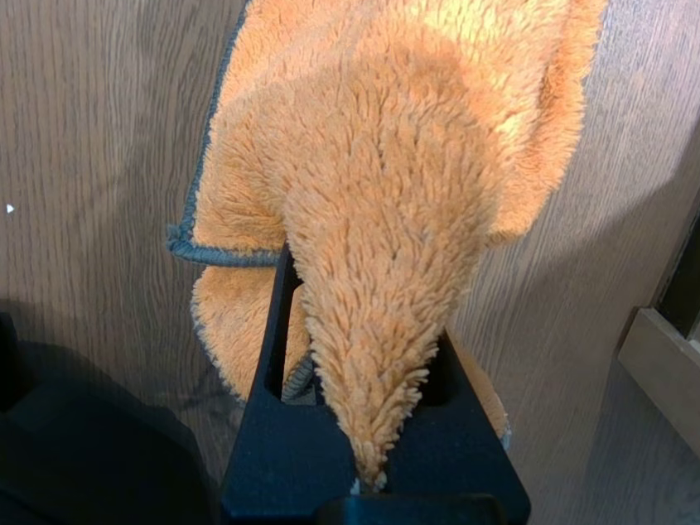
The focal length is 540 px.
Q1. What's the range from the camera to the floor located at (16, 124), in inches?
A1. 17 inches.

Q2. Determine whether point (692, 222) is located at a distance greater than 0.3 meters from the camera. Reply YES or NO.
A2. YES.

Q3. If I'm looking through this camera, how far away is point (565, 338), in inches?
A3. 22 inches.

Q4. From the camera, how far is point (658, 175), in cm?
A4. 49 centimeters.

